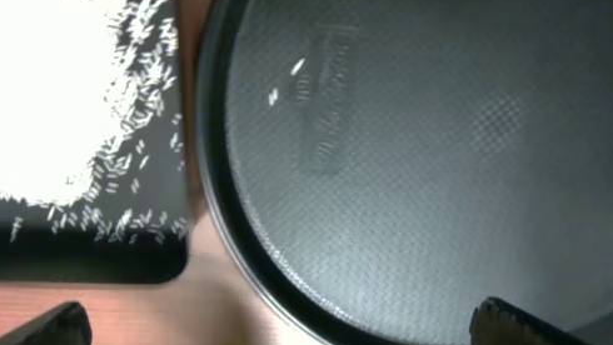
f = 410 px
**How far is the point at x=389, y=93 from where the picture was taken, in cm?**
around 24.3 centimeters

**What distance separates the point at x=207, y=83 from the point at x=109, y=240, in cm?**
around 12.7 centimeters

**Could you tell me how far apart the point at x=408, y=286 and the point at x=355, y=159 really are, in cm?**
around 9.9 centimeters

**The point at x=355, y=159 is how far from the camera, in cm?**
around 25.4 centimeters

